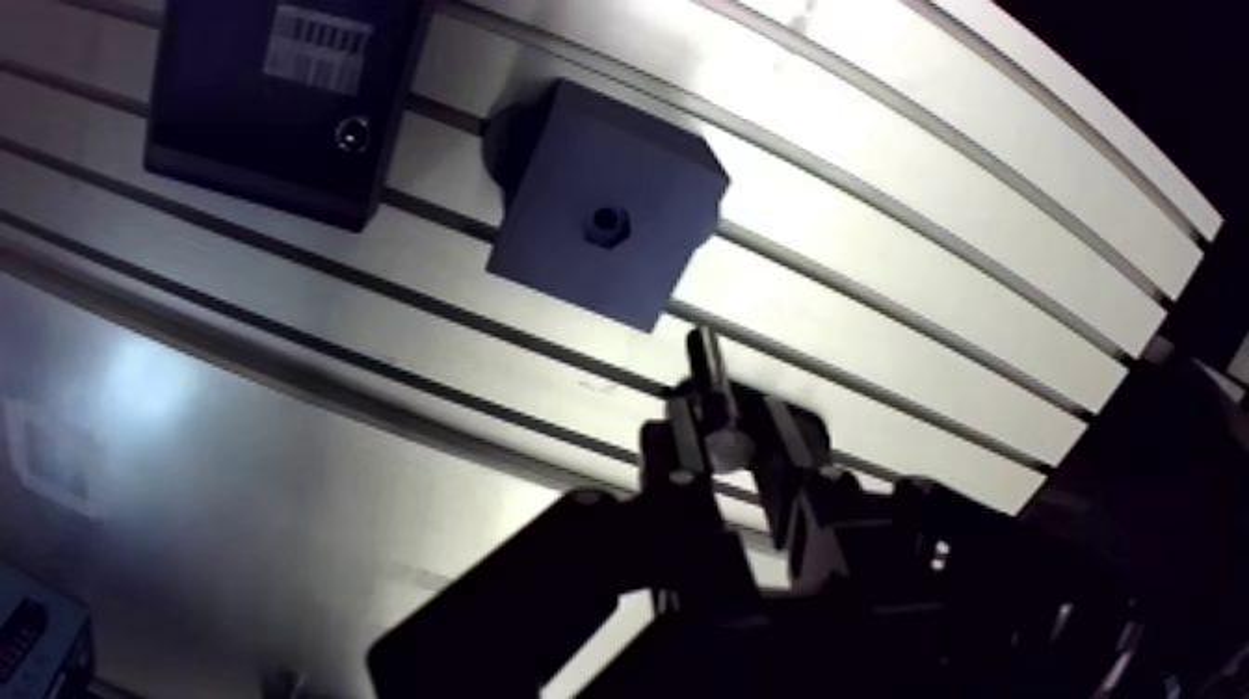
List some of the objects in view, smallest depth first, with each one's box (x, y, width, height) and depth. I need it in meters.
- black box: [487, 80, 242, 251]; 0.271 m
- black box: [145, 0, 286, 231]; 0.306 m
- black box: [0, 563, 95, 136]; 0.459 m

